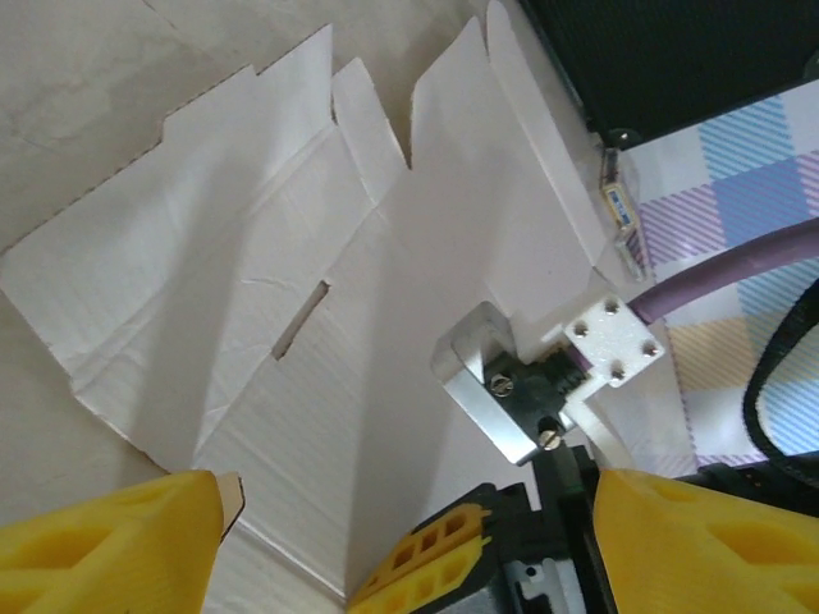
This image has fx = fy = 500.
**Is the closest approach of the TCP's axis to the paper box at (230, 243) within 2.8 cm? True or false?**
false

